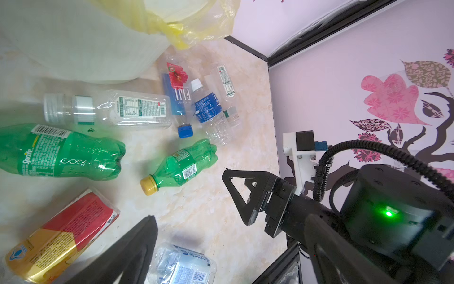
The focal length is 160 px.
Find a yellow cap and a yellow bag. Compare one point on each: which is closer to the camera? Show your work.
Yellow cap: pixel (149, 184), depth ≈ 27.2 cm
Yellow bag: pixel (210, 24), depth ≈ 18.1 cm
Depths: 18.1 < 27.2
Closer: yellow bag
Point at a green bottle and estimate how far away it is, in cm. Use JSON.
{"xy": [54, 154], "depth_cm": 19.1}
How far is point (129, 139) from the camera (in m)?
0.299
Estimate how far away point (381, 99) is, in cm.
46.8
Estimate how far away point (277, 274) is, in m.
0.534
